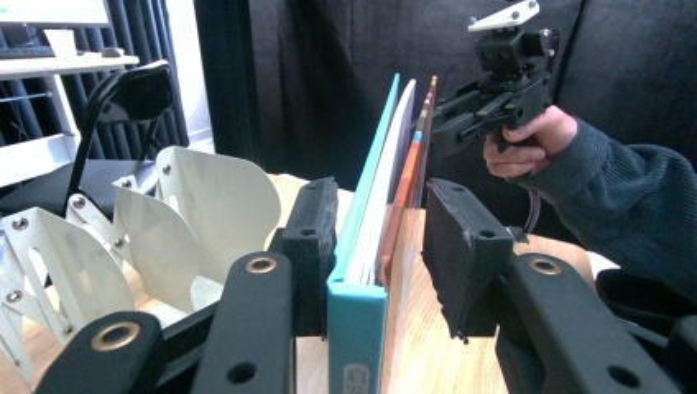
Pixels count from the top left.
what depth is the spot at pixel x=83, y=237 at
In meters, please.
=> Roughly 0.264 m.
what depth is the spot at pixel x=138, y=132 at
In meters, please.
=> Roughly 2.151 m.
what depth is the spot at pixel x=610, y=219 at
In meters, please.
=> Roughly 0.370 m.
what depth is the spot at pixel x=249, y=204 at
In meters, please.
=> Roughly 0.362 m.
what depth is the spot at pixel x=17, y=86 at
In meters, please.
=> Roughly 1.605 m.
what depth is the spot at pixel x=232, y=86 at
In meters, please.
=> Roughly 1.461 m.
